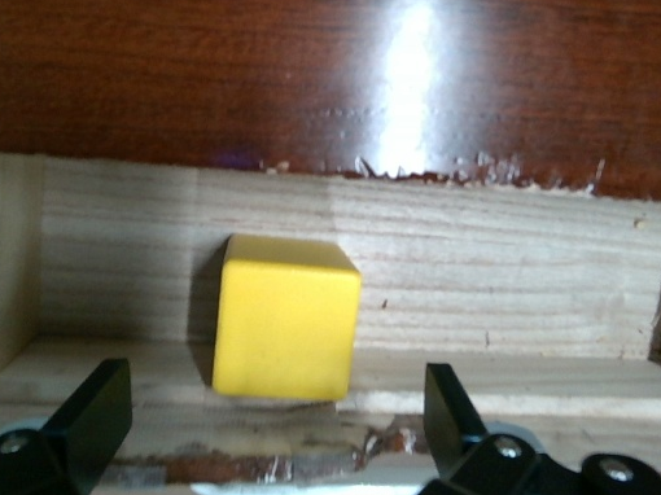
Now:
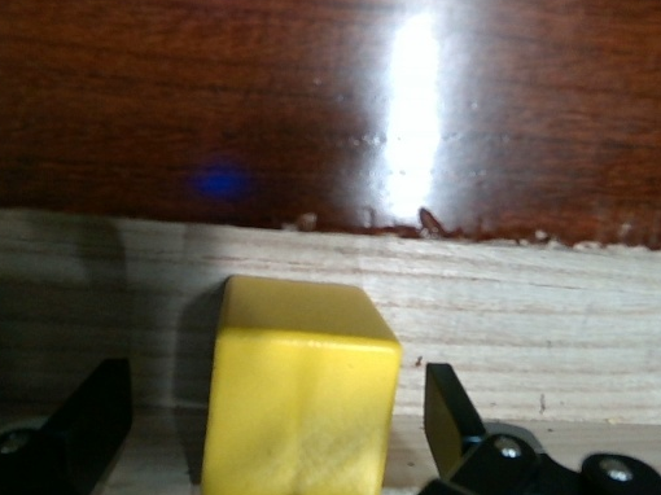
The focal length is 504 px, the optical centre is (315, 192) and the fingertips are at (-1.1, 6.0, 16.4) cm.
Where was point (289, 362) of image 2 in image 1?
[277, 287]
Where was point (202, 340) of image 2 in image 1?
[210, 286]
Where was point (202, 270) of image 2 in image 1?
[210, 230]
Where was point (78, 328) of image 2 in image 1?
[112, 276]
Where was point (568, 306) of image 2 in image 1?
[505, 259]
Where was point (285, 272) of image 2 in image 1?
[276, 231]
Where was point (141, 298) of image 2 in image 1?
[163, 252]
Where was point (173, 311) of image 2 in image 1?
[187, 263]
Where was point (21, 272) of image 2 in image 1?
[68, 232]
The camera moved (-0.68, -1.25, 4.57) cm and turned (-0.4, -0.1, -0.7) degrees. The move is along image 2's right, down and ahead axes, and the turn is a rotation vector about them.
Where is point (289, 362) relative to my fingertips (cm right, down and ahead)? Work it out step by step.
Match in image 1: (277, 287)
Lens distortion: small
Without the rotation = (277, 287) rotated by (0.4, 0.1, 0.7) degrees = (277, 283)
Disparity in y = 283 - 362 = -79 px
Pixels from centre = 283 - 192 = 91 px
Depth = (focal length × move down - pixels from centre × move ahead) / disparity = (504 × (-1.25) - 91 × 4.57) / (-79) = (-630 - 415.87) / (-79) = -1045.87 / (-79) = 13.2 cm
Right of the camera = (x - centre x) × depth / focal length = (289 - 315) × 13.2 / 504 = -0.7 cm
Down from the camera = (y - centre y) × depth / focal length = (362 - 192) × 13.2 / 504 = 4.5 cm
Offset = (right, down, depth) - fingertips = (-0.7, 4.5, 13.2) - (-1.1, 6.0, 16.4) = (0.4, -1.5, -3.2) cm
Would closing now pinch that exact spot? maybe
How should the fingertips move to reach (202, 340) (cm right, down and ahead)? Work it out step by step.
Match in image 1: (210, 286)
Lens distortion: small
Without the rotation = (210, 286) rotated by (0.4, 0.1, 0.7) degrees = (210, 281)
Disparity in y = 281 - 340 = -59 px
Pixels from centre = 281 - 192 = 89 px
Depth = (focal length × move down - pixels from centre × move ahead) / disparity = (504 × (-1.25) - 89 × 4.57) / (-59) = (-630 - 406.73) / (-59) = -1036.73 / (-59) = 17.6 cm
Right of the camera = (x - centre x) × depth / focal length = (202 - 315) × 17.6 / 504 = -3.9 cm
Down from the camera = (y - centre y) × depth / focal length = (340 - 192) × 17.6 / 504 = 5.2 cm
Offset = (right, down, depth) - fingertips = (-3.9, 5.2, 17.6) - (-1.1, 6.0, 16.4) = (-2.8, -0.8, 1.2) cm
Would closing now pinch that exact spot? maybe
